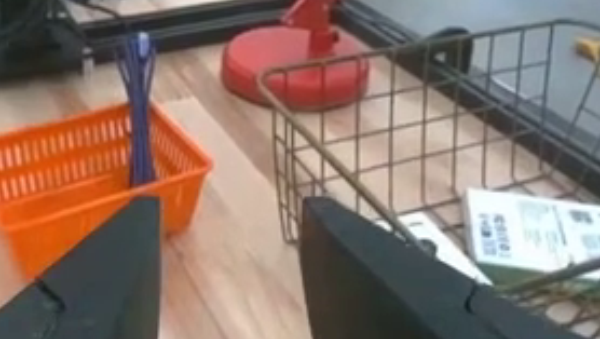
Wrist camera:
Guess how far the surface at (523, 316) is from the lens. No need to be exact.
3in
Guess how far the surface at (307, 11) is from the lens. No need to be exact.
27in
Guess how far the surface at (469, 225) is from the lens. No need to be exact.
21in
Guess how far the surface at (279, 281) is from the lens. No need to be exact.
19in
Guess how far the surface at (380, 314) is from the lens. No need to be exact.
3in
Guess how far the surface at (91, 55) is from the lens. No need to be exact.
28in
